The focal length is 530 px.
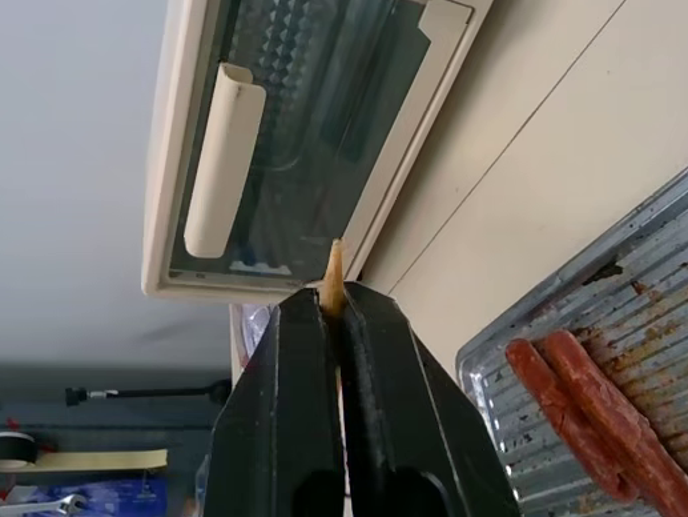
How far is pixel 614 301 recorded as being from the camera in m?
0.246

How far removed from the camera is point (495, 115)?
344mm

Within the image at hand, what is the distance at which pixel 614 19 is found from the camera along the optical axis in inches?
10.42

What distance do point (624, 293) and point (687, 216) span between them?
1.64 inches

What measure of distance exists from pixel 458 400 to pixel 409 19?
12.06 inches

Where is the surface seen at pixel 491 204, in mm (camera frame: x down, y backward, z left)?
(-34, -340, -93)

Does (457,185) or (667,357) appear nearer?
(667,357)

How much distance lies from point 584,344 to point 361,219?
0.203 meters

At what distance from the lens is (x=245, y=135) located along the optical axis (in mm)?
315

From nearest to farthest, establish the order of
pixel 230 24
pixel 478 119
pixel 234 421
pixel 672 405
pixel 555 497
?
pixel 234 421, pixel 672 405, pixel 555 497, pixel 230 24, pixel 478 119

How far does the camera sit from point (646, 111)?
0.798ft

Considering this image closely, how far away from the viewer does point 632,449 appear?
0.215 m

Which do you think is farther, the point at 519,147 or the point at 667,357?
the point at 519,147

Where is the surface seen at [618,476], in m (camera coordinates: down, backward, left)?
(0.090, -0.223, -0.112)

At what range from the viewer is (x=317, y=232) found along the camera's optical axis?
0.429 meters

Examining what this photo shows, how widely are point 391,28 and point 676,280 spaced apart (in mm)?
213

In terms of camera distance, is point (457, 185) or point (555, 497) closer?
point (555, 497)

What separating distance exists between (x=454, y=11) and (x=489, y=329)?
0.192 metres

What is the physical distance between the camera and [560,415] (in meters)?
0.245

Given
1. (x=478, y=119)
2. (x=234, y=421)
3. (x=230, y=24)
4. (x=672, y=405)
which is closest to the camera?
(x=234, y=421)

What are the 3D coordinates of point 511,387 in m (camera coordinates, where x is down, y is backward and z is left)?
(0.072, -0.299, -0.093)

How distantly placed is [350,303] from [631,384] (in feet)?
0.651

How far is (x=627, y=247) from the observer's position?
241 mm
